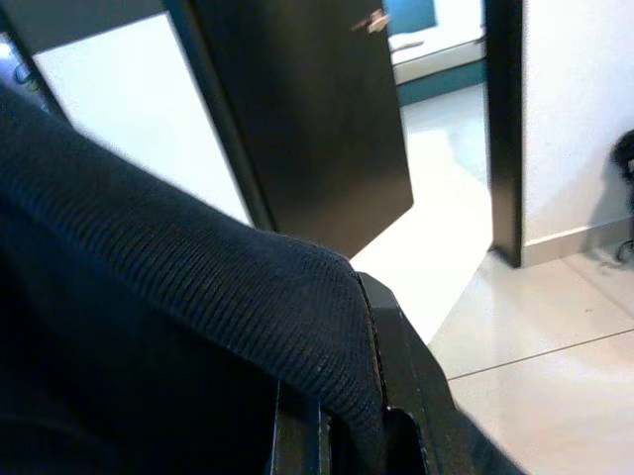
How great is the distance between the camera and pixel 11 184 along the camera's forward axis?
68 mm

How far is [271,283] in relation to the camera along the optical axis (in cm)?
6.6

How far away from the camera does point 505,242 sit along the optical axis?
4.148 ft

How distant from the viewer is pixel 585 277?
1142mm

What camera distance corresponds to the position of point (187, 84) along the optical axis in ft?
2.980

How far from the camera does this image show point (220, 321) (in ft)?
0.203

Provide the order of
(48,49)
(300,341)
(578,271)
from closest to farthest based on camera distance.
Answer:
(300,341) → (48,49) → (578,271)

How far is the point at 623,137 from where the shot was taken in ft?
3.490

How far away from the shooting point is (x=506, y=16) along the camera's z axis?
957 mm

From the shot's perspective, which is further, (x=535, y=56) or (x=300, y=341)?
(x=535, y=56)

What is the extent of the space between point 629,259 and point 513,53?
0.683 metres

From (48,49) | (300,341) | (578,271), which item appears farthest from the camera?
(578,271)

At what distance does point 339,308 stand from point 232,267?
20 millimetres

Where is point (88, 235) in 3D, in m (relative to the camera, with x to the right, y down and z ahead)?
(-0.037, 0.001, 0.064)

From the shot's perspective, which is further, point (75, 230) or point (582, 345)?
point (582, 345)

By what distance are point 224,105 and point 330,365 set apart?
39.65 inches

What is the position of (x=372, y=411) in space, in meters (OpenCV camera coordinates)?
(0.009, 0.029, 0.063)

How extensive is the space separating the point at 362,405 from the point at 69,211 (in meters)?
0.057

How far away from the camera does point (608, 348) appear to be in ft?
3.087

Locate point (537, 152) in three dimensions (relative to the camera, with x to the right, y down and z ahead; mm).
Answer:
(602, -213, 1092)

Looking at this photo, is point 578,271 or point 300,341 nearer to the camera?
point 300,341

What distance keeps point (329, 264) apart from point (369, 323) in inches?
0.54

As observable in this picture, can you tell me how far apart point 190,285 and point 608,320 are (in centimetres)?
122.1
